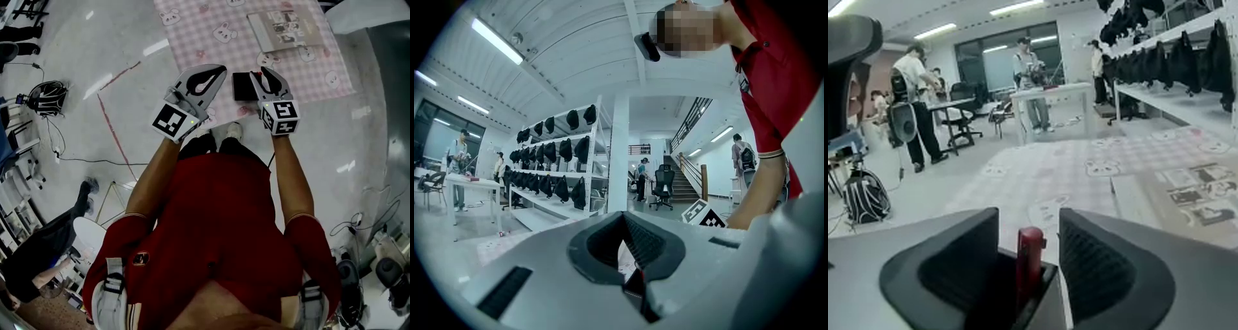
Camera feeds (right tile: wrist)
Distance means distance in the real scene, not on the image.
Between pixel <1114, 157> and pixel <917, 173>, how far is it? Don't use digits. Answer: two thousand seven hundred fifty-seven millimetres
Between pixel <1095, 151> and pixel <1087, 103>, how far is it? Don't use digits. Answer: one thousand four hundred seventy millimetres
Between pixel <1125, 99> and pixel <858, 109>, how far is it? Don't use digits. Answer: three thousand one hundred ninety-six millimetres
